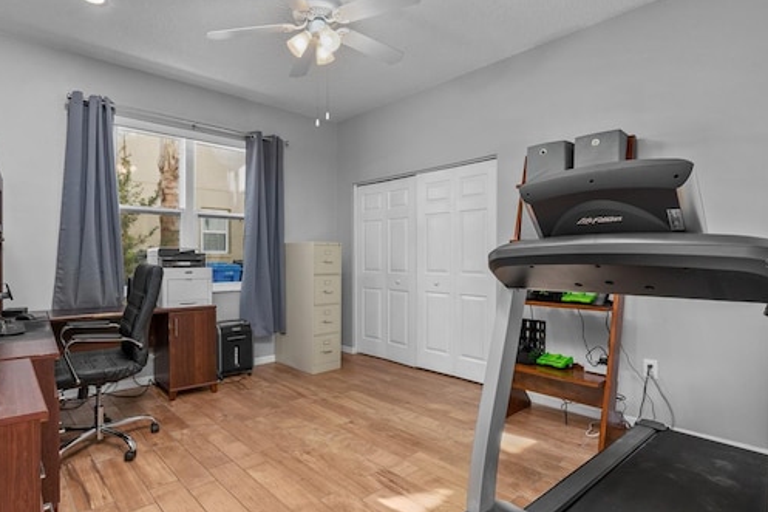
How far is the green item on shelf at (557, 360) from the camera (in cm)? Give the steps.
Opposite edges: (537, 358), (573, 364)
True span ≈ 24.4 cm
Span in pixels = √((573 − 537)² + (364 − 358)²) = 36 px
Focal length ≈ 410 px
Distance = focal length × true span / span in pixels = 410 × 24.4 / 36 = 277.9 cm
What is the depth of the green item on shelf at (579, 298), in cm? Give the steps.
Opposite edges: (560, 296), (598, 298)
True span ≈ 23.8 cm
Span in pixels = √((598 − 560)² + (298 − 296)²) = 38 px
Distance = focal length × true span / span in pixels = 410 × 23.8 / 38 = 256.8 cm
